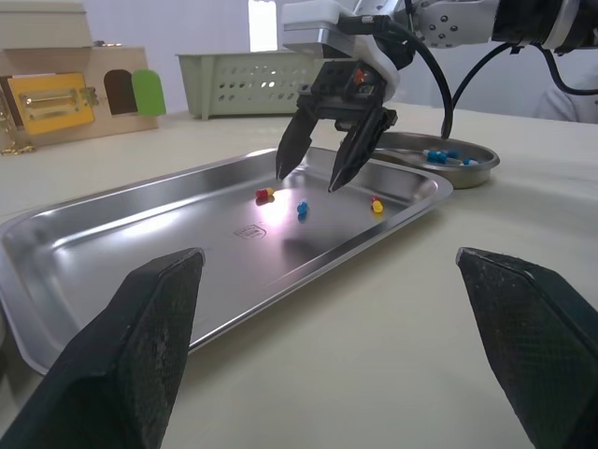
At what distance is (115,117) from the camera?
640mm

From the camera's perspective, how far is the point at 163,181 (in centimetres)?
33.6

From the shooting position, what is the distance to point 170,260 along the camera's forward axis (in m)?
0.086

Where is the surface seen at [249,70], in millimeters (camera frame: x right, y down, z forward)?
(-103, -289, 688)

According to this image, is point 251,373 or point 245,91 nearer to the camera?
point 251,373

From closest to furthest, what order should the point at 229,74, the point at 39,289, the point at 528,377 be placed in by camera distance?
the point at 528,377 → the point at 39,289 → the point at 229,74

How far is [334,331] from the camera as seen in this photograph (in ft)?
0.605

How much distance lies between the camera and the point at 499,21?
299 mm

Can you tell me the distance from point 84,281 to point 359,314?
0.174 m

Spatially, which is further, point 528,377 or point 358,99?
point 358,99

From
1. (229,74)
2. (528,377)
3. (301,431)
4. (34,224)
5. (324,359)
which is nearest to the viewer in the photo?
(528,377)

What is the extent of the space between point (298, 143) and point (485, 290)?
26.3 cm

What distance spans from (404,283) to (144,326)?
0.178 metres

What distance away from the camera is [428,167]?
0.350m

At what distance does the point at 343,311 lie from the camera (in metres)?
0.197

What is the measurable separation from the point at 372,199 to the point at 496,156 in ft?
0.492

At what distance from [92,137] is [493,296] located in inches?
27.58

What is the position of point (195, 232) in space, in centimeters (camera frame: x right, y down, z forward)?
(-8.6, 0.6, 29.1)

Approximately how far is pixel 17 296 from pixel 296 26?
23.7cm

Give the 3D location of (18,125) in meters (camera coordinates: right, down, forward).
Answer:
(-0.429, -0.148, 0.541)

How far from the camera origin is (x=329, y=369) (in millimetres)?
163

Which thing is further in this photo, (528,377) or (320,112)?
(320,112)

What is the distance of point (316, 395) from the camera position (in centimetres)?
15.1
